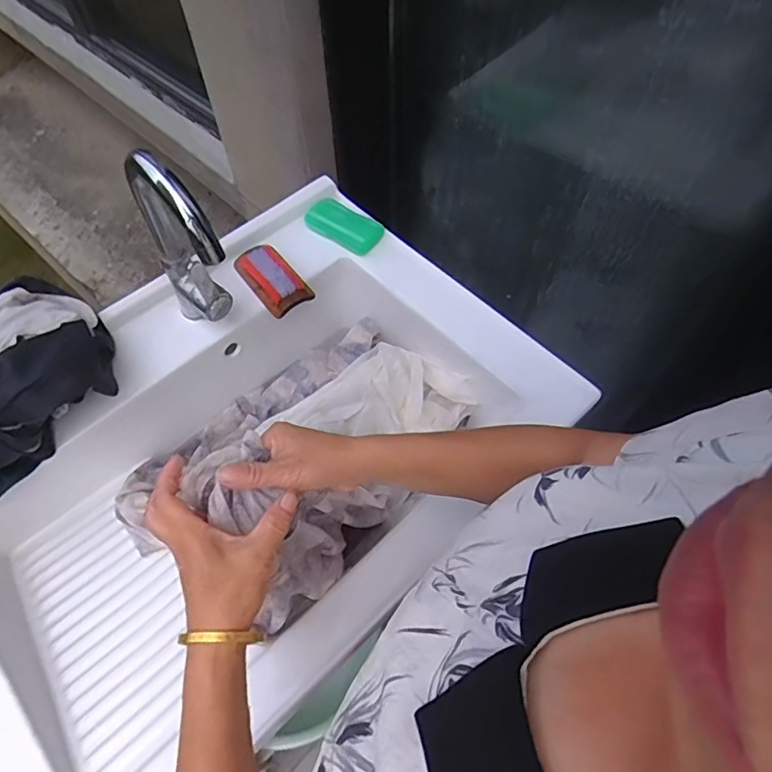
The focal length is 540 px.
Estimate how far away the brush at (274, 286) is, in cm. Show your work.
Edge pixels: (246, 251), (295, 307)
Actual size across the line of sight: about 9.7 cm
Apparent size = sqrt((295 - 246)^2 + (307 - 251)^2) = 74 px
Depth = focal length * actual size / apparent size = 540 * 9.7 / 74 = 70.8 cm
